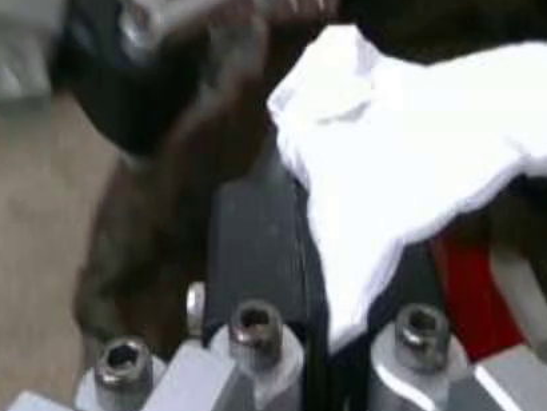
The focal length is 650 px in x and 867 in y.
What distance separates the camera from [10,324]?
2.426ft

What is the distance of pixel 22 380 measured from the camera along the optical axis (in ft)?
2.322

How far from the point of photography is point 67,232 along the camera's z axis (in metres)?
0.777

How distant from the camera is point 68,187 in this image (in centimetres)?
80.4

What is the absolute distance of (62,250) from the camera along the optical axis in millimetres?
767

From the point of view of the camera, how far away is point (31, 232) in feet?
2.581

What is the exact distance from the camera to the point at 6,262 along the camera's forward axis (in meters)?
0.776
